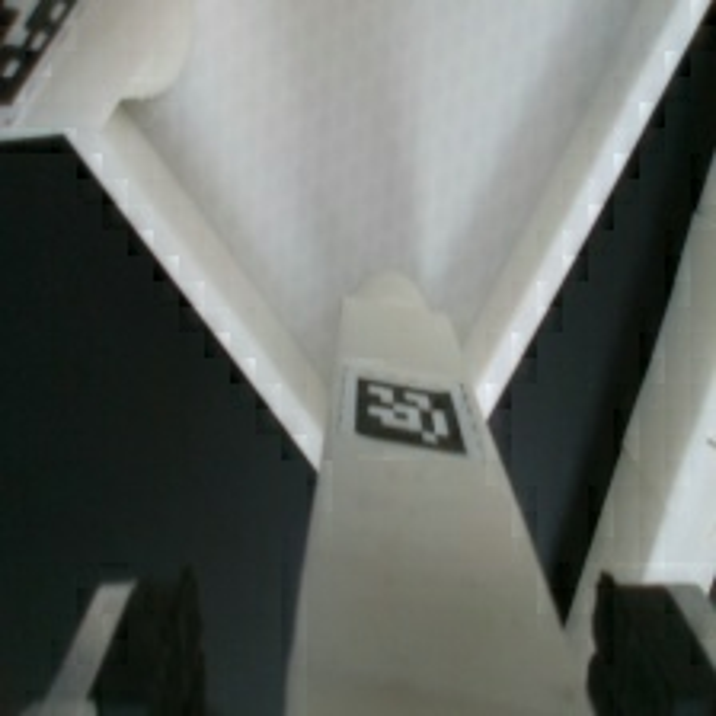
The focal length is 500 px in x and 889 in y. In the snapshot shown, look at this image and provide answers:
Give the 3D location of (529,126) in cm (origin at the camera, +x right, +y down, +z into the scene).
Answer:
(5.6, -4.3, 17.0)

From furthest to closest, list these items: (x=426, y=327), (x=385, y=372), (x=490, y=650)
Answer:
(x=426, y=327) → (x=385, y=372) → (x=490, y=650)

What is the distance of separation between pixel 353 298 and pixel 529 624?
0.356 feet

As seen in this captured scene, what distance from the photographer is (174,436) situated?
191mm

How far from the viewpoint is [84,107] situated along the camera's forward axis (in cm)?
12.8

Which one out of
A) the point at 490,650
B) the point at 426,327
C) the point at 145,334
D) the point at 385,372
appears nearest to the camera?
the point at 490,650

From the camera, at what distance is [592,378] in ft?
0.602

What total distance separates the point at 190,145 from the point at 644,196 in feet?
0.512

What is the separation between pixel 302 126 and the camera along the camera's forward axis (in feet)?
0.565

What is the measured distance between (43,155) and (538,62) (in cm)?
17.0

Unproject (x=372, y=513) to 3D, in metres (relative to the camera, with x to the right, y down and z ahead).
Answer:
(0.002, 0.016, 0.088)

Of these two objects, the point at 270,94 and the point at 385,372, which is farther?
the point at 270,94

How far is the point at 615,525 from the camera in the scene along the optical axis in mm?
181

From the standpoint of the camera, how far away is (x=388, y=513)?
8.8cm

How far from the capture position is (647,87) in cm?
15.6

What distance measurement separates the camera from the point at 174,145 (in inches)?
6.84

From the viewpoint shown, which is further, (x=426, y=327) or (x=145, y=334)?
(x=145, y=334)

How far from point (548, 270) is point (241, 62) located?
0.106 metres

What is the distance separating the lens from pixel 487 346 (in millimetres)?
163

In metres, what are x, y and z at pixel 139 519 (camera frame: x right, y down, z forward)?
(-0.087, 0.036, 0.196)

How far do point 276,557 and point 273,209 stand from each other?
7.6cm

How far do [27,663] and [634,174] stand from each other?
256 millimetres

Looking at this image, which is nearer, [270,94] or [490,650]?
[490,650]
